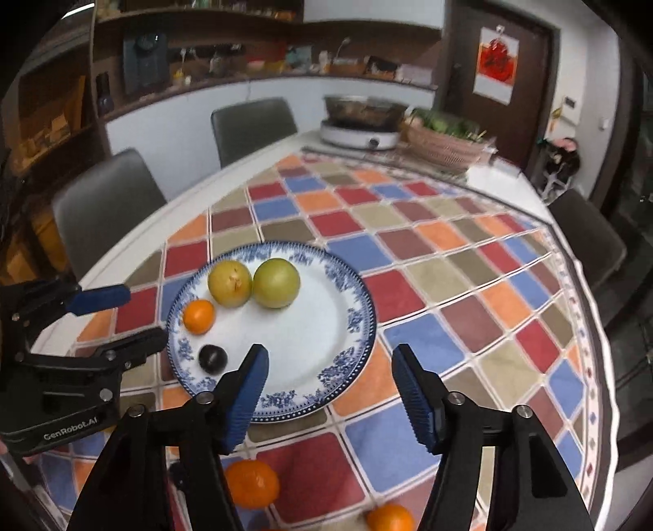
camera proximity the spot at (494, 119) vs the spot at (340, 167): spot at (340, 167)
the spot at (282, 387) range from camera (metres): 0.195
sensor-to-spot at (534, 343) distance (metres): 0.231
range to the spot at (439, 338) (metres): 0.240
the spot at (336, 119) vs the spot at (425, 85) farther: spot at (425, 85)
